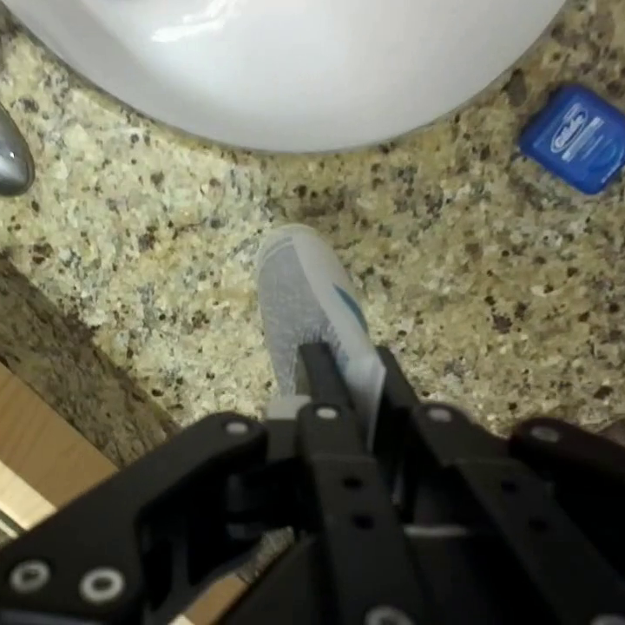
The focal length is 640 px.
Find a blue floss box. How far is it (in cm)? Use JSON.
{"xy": [582, 137], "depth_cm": 32.4}
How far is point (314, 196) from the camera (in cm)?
36.9
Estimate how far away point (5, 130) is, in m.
0.365
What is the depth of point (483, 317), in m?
0.390
